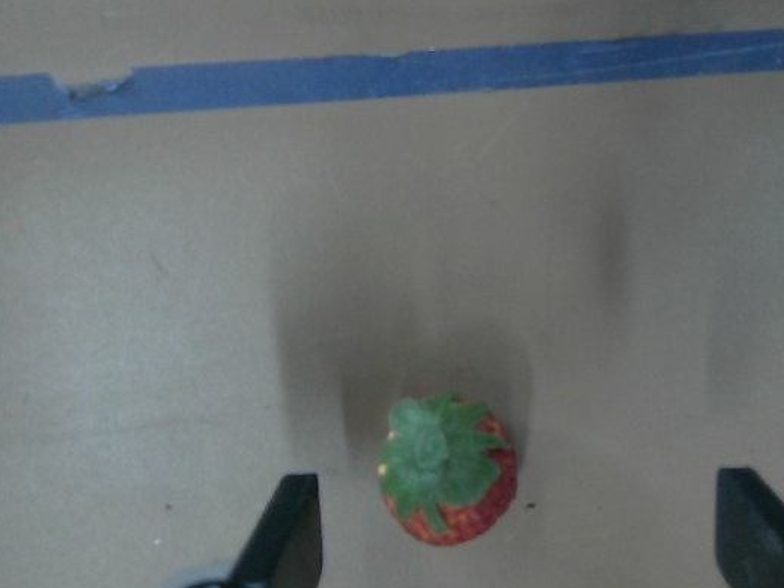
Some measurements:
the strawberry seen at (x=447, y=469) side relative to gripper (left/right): left
